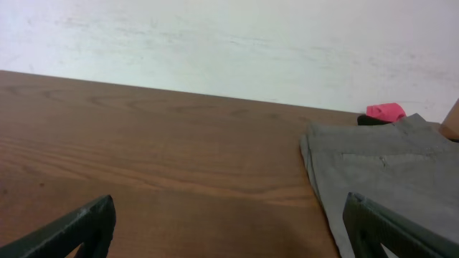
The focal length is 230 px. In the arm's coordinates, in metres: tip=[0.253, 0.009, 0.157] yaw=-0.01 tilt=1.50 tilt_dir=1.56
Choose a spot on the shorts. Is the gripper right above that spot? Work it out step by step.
Shorts: at (393, 178)
Spot straight below the gripper: below the picture
Gap right in the picture ~ 0.257 m
Gap up in the picture ~ 0.202 m
Picture right, in the arm's axes = (cos(yaw), sin(yaw)) = (cos(-0.01), sin(-0.01)) = (1.000, -0.010)
Picture up, in the arm's axes = (-sin(yaw), cos(yaw)) = (0.010, 1.000)
Move = gap right * picture right + gap up * picture up = 0.257 * (1.000, -0.010) + 0.202 * (0.010, 1.000) = (0.259, 0.199) m
Target = tip + move = (0.253, 0.009) + (0.259, 0.199) = (0.512, 0.208) m
Distance to move = sqrt(0.259**2 + 0.199**2) = 0.327 m
Lined up (within 0.02 m)? 0.327 >= 0.02, so no
